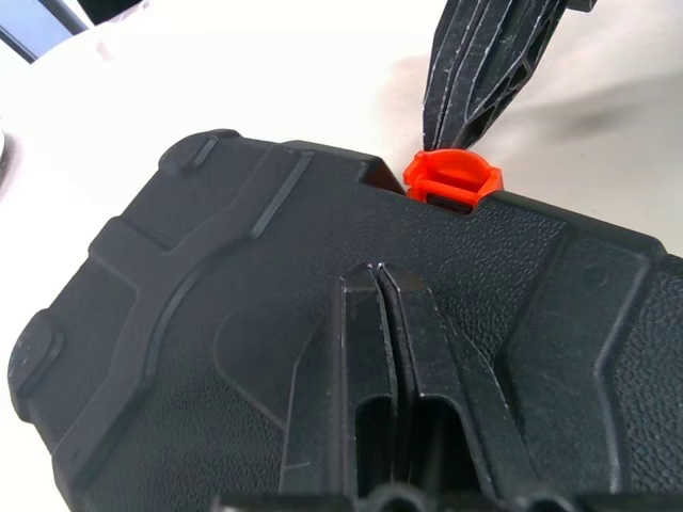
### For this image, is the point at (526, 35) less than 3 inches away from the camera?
No.

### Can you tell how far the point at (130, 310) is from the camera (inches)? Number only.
5.6

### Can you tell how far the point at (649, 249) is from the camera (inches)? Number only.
3.6

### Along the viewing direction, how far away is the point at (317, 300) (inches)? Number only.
4.5

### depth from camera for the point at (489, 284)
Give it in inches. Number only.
4.0

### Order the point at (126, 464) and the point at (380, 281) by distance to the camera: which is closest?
point at (380, 281)

